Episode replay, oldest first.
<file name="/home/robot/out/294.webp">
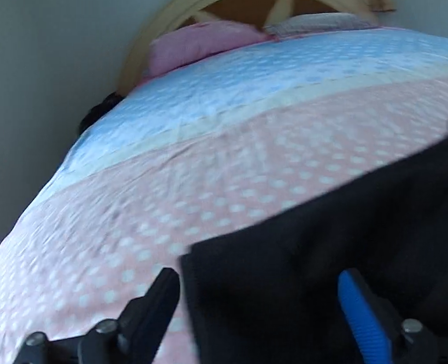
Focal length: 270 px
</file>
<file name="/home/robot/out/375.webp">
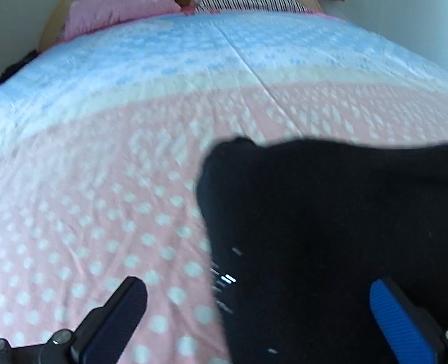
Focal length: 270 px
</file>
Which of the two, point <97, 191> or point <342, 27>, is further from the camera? point <342, 27>
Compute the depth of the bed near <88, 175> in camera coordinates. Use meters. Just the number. 0.224
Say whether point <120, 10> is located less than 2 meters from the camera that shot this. yes
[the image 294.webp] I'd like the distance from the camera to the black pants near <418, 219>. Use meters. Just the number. 0.117
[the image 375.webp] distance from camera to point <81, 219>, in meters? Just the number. 0.184
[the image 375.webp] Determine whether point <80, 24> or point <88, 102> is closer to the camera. point <88, 102>
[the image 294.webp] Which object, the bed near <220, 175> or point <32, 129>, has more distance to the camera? point <32, 129>
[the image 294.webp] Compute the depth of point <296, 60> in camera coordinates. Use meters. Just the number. 0.681
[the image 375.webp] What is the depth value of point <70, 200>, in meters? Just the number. 0.201
